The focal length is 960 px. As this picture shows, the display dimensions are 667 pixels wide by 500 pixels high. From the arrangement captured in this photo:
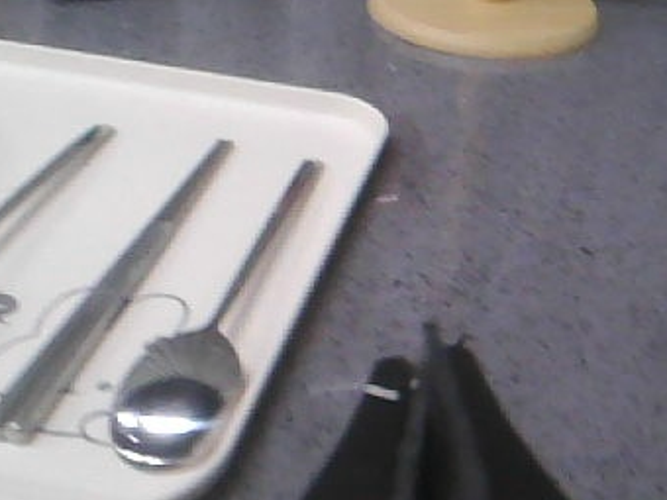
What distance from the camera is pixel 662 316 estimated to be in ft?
1.157

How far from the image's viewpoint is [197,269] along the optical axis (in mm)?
367

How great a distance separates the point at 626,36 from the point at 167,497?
43.9cm

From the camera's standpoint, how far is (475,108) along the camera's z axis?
0.491m

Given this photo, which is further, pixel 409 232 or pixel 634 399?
pixel 409 232

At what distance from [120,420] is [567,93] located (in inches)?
12.36

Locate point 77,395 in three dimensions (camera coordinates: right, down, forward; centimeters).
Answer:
(-7.8, 4.4, 31.2)

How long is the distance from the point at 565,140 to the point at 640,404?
18.4 centimetres

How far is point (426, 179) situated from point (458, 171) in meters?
0.018

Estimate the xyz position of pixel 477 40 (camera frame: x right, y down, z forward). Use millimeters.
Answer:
(83, -121, 545)

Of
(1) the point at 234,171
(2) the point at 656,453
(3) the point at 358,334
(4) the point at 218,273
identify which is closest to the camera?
(2) the point at 656,453

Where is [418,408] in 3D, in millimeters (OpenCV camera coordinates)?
(9, 16, 99)

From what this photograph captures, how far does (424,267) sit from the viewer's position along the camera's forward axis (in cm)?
37.3

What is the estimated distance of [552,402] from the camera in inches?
12.38

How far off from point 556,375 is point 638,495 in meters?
0.052

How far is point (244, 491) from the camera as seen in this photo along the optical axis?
0.283 m

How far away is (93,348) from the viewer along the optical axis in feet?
1.082

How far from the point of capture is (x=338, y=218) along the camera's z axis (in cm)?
38.1

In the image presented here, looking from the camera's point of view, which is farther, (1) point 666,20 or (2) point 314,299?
(1) point 666,20

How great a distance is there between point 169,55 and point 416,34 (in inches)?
5.59

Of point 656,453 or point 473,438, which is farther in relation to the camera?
point 656,453

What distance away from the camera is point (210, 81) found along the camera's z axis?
1.569 ft

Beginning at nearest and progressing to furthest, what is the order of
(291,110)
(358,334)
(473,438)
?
(473,438) < (358,334) < (291,110)
